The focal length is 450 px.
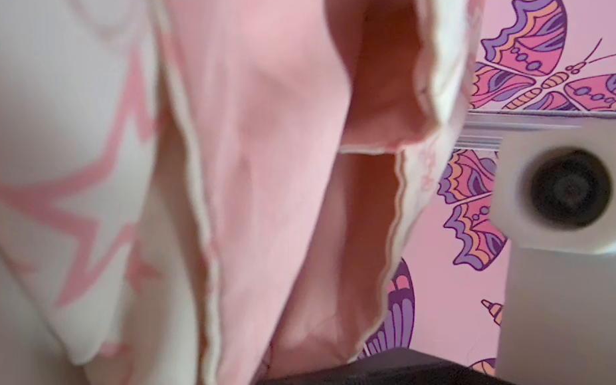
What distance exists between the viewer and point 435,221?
0.69 meters

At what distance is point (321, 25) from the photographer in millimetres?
67

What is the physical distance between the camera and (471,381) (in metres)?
0.16

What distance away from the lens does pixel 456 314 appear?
2.096 ft

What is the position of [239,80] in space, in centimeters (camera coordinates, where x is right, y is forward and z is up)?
(-0.9, 5.7, 1.3)

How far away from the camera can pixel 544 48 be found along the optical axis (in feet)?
1.92

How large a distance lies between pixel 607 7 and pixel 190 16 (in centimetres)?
57.1

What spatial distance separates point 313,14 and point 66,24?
3.4cm

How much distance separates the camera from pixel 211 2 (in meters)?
0.05

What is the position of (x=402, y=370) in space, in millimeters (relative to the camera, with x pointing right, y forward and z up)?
(27, 149, -52)

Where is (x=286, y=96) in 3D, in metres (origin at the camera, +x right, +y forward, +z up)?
(-0.004, 0.064, 0.012)

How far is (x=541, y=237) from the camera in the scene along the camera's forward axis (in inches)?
6.30

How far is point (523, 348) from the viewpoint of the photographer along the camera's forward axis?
168 mm

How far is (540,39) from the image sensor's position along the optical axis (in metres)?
0.57
